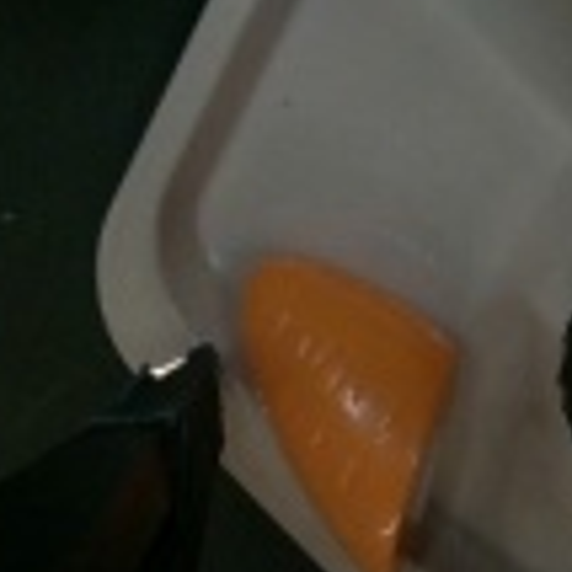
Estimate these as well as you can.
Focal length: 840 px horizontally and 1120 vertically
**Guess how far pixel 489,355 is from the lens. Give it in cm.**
16.7 cm

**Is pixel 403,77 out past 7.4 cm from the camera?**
Yep

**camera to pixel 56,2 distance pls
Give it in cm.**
16.2 cm

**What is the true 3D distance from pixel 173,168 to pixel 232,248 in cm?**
1.8 cm

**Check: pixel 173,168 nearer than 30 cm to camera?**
Yep

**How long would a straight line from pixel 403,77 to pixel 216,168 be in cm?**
3.8 cm

